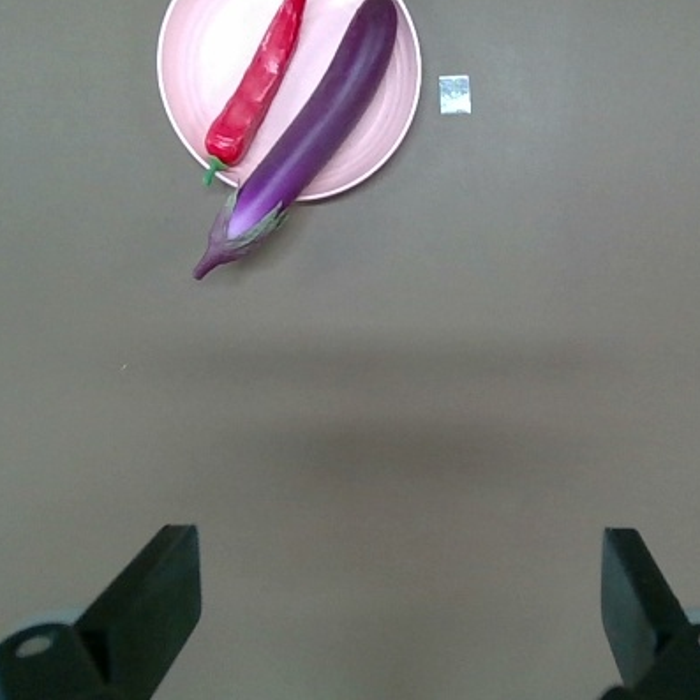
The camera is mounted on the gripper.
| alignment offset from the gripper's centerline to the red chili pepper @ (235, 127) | left 149 mm / up 149 mm |
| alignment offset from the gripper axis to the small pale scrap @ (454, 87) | right 16 mm / up 186 mm |
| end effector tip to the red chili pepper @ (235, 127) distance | 419 mm |
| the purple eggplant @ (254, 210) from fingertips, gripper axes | left 130 mm / up 86 mm / forward 342 mm |
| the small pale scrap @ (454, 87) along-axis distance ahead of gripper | 400 mm |
